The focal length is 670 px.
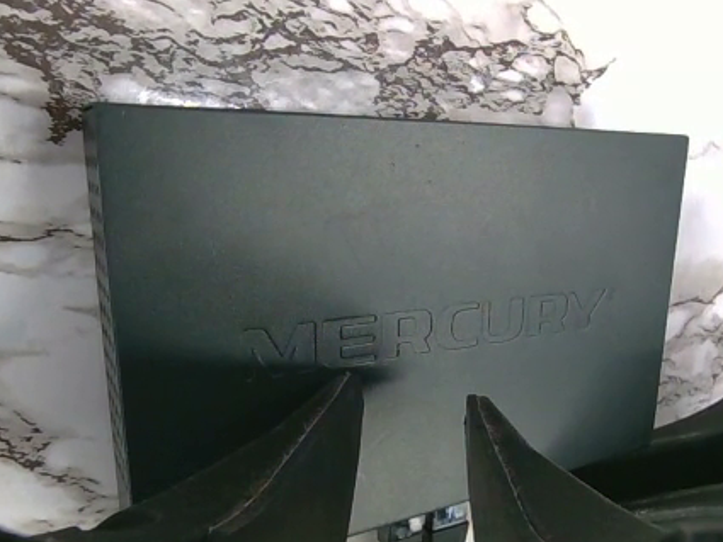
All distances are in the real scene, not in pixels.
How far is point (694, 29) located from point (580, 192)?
0.109 meters

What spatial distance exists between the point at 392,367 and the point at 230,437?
0.040 meters

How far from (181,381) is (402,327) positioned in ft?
0.166

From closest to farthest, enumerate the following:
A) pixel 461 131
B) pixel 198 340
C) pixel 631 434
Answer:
pixel 198 340 → pixel 461 131 → pixel 631 434

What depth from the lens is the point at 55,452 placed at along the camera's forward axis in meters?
0.153

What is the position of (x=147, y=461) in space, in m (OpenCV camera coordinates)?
(-0.042, 0.038, 0.133)

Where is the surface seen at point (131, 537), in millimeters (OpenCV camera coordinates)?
(-24, 28, 71)

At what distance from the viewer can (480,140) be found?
0.157 meters

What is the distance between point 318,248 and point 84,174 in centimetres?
5.1

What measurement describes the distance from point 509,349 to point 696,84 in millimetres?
143

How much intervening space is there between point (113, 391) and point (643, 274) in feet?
0.477

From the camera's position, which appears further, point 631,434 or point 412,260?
point 631,434

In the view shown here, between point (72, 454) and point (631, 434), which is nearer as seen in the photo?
point (72, 454)

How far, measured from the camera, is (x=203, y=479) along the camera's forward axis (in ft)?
0.313

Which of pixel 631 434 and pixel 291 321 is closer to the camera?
pixel 291 321

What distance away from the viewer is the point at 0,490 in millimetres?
149

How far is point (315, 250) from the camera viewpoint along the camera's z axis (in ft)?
0.468

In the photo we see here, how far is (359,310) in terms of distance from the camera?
0.491 ft

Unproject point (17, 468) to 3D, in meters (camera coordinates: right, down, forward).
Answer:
(-0.075, 0.043, 0.150)

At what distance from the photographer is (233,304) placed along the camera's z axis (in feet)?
0.448

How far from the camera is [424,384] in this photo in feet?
0.529

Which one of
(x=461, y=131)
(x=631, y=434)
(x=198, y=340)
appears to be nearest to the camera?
(x=198, y=340)

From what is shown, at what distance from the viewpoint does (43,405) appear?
150mm
